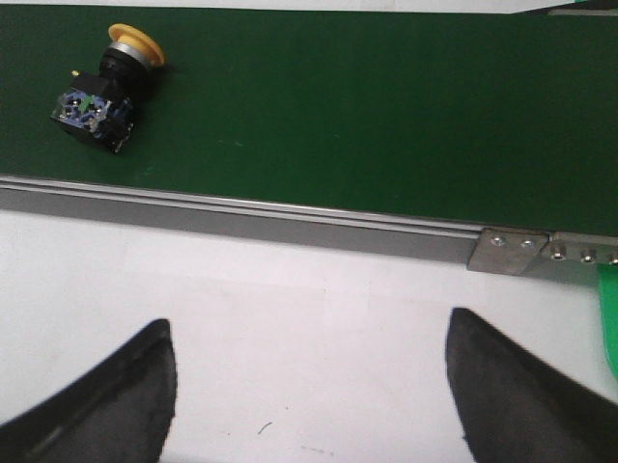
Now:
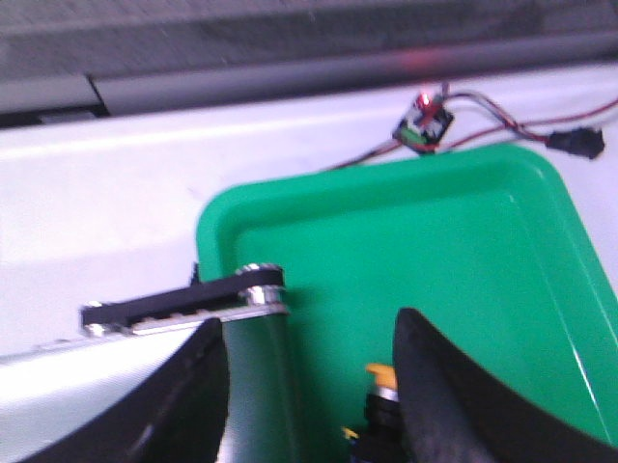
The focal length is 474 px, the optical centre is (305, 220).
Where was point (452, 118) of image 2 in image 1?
out of view
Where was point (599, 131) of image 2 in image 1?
out of view
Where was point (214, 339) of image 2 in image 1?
on the gripper
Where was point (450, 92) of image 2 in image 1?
out of view
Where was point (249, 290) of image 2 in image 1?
out of view
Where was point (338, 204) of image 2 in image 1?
out of view
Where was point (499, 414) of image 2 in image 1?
on the gripper
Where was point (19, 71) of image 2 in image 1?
out of view
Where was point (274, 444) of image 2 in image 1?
out of view
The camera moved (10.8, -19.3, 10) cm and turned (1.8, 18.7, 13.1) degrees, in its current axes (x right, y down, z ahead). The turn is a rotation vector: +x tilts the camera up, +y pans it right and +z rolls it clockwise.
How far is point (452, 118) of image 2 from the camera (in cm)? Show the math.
Match in image 1: out of view, so can't triangulate
Depth: about 38.0 cm
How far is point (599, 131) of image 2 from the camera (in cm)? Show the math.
Match in image 1: out of view, so can't triangulate
Depth: about 37.9 cm
